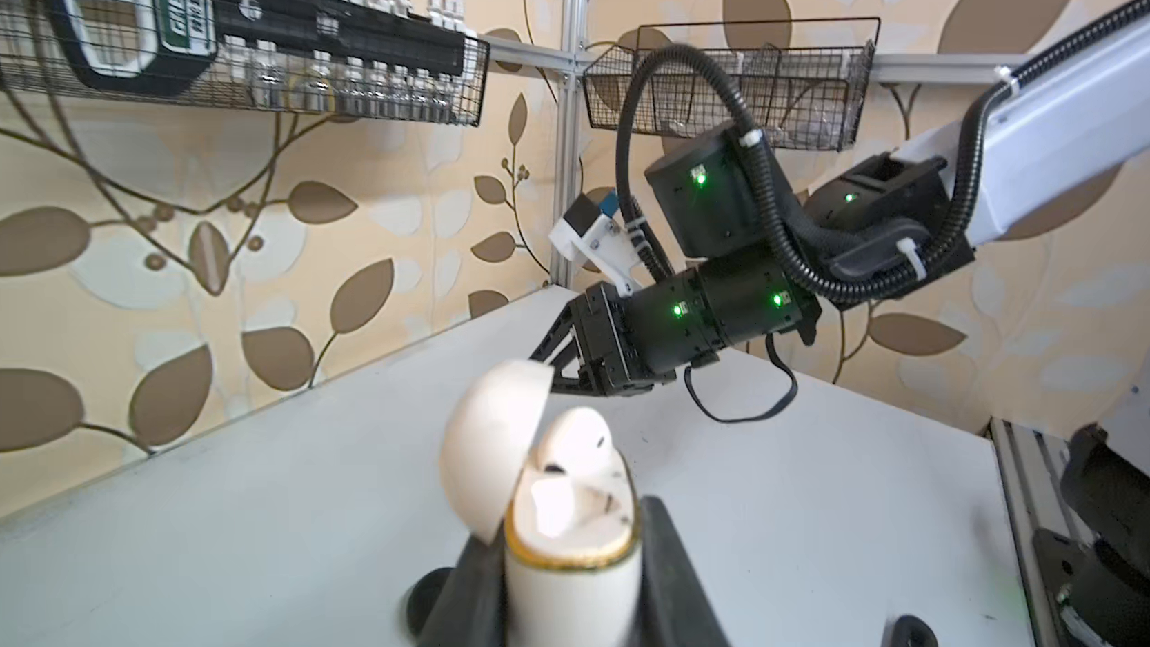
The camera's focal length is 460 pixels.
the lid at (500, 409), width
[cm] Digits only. 1.5
